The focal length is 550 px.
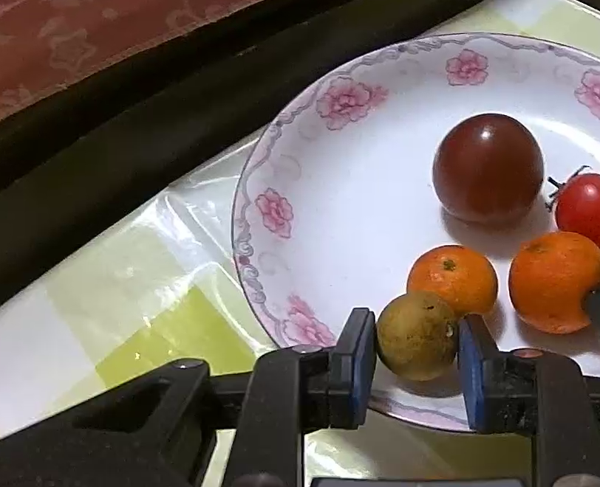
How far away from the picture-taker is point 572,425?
0.07m

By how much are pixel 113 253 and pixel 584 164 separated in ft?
0.68

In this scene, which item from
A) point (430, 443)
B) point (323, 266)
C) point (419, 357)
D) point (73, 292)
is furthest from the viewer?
point (73, 292)

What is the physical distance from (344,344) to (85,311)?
5.57 inches

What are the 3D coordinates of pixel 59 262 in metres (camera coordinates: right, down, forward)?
(-0.112, 0.010, 0.238)

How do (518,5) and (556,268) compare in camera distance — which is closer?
(556,268)

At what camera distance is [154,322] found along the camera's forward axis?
216 millimetres

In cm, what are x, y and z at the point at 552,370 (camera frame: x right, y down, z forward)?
(4.6, 2.4, 9.2)

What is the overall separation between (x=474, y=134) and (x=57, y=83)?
17.2 centimetres

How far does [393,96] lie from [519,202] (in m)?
0.09

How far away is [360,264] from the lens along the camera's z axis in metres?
0.21

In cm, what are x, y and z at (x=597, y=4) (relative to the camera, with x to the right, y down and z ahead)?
(23.6, -19.5, 36.9)

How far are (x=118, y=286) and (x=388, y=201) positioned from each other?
0.12m

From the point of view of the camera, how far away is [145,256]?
0.761ft

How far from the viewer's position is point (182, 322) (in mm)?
214

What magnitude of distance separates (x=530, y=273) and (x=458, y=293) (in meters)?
0.02

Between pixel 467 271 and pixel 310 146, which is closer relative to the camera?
pixel 467 271

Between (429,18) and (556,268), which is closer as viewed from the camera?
(556,268)

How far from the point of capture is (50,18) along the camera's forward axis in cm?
19.6

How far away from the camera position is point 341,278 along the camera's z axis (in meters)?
0.20

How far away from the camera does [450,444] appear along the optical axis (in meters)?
0.17

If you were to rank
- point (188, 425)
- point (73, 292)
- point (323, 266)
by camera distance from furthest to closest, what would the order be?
point (73, 292)
point (323, 266)
point (188, 425)

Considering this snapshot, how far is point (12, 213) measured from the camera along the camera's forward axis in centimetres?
22.0
